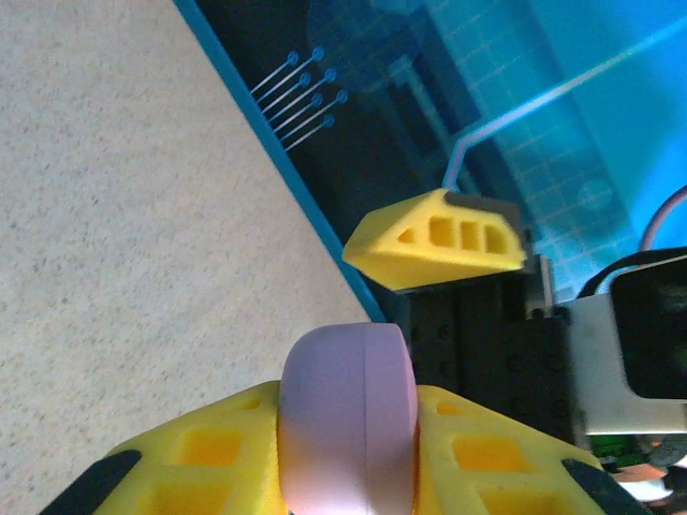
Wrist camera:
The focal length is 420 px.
Query: Give me the range from the camera to the case located at (346, 420).
1) 153 millimeters 2) 70 millimeters
Result: 2
Query: For this image, is the point at (33, 359) less than 480 millimeters away from the camera?
1) Yes 2) No
Result: 1
Query: Under 300 millimeters from the camera, the point at (388, 128)?
1) No 2) Yes
Result: 1
